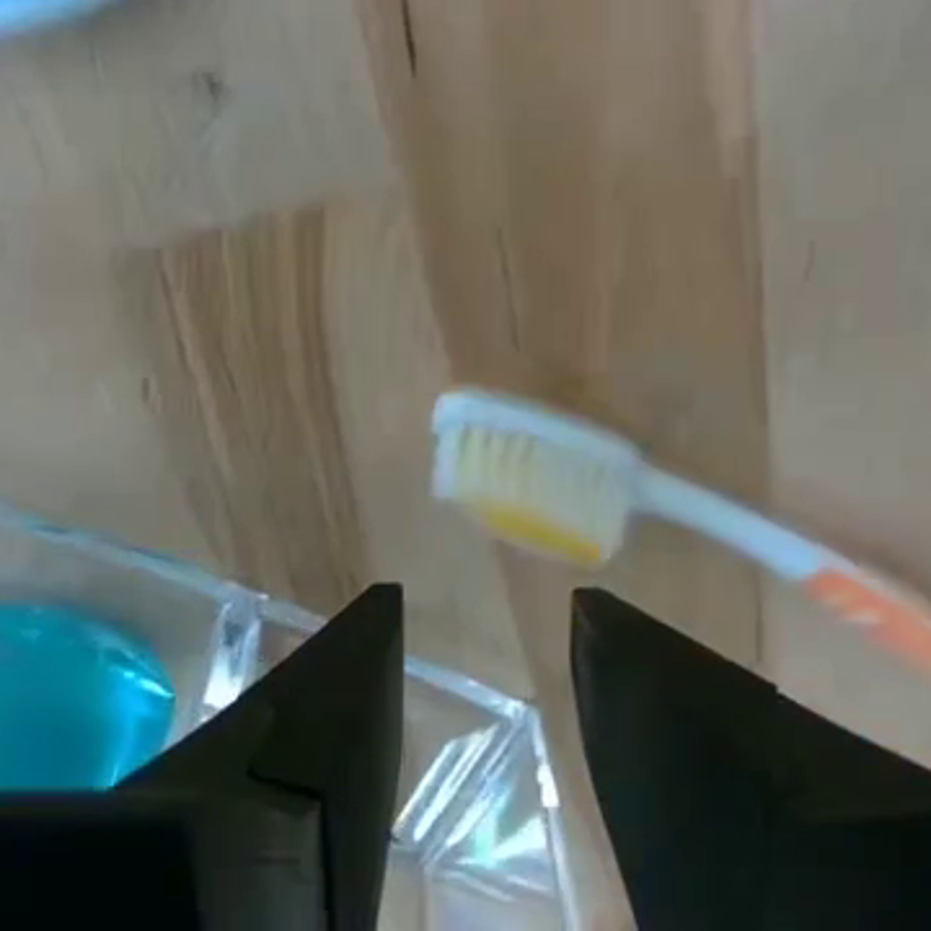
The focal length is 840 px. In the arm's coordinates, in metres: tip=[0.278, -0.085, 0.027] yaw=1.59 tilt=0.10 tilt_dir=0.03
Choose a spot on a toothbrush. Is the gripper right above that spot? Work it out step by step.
Toothbrush: pixel (549, 479)
Going straight down, the gripper lands at: (476, 532)
Gap right in the picture ≈ 0.011 m
Gap up in the picture ≈ 0.010 m
Picture right, in the arm's axes = (cos(yaw), sin(yaw)) = (cos(1.59), sin(1.59)) = (-0.019, 1.000)
Picture up, in the arm's axes = (-sin(yaw), cos(yaw)) = (-1.000, -0.019)
Move = gap right × picture right + gap up × picture up = 0.011 × (-0.019, 1.000) + 0.010 × (-1.000, -0.019) = (-0.010, 0.011) m
New position = tip + move = (0.278, -0.085) + (-0.010, 0.011) = (0.268, -0.074) m
Length of the move = √((-0.010)² + 0.011²) = 0.015 m
Lined up (within 0.02 m)? 0.015 < 0.02, so yes
